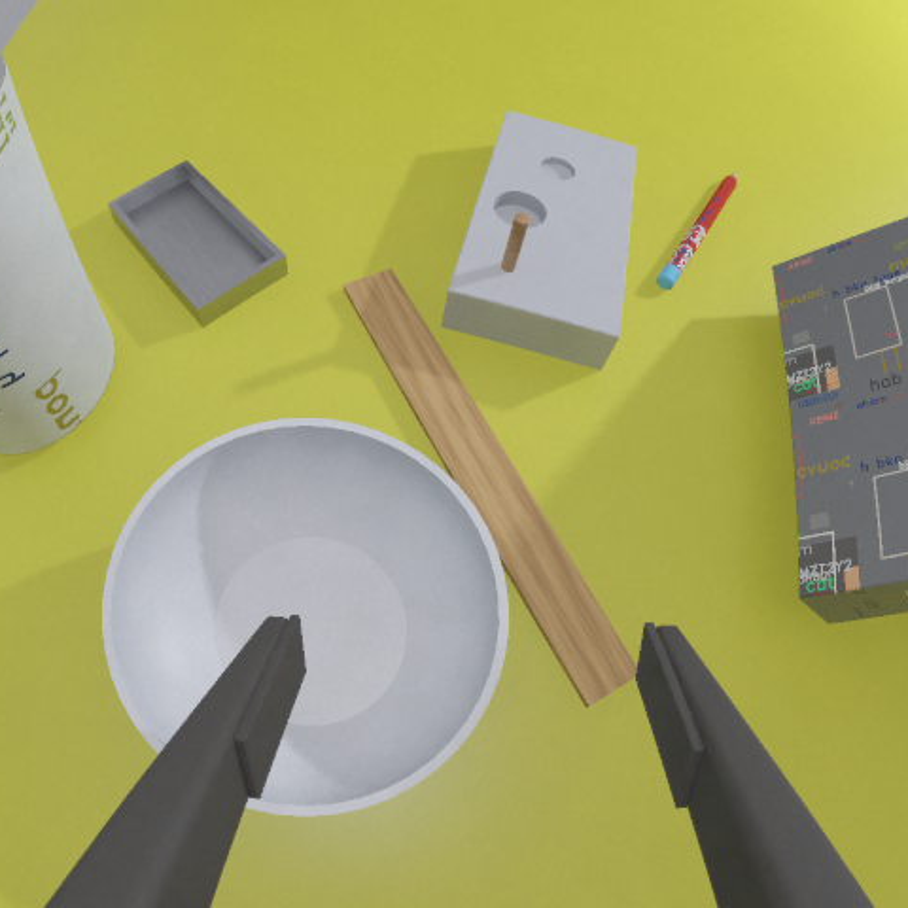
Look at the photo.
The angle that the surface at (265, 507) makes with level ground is 37 deg.
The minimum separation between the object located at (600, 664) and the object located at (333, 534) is 0.02 metres.
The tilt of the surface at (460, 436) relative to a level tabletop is 0 deg.
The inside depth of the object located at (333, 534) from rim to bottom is 0.03 metres.
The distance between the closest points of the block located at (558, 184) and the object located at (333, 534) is 0.07 metres.
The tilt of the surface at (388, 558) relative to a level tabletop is 29 deg.
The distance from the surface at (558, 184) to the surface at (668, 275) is 0.06 metres.
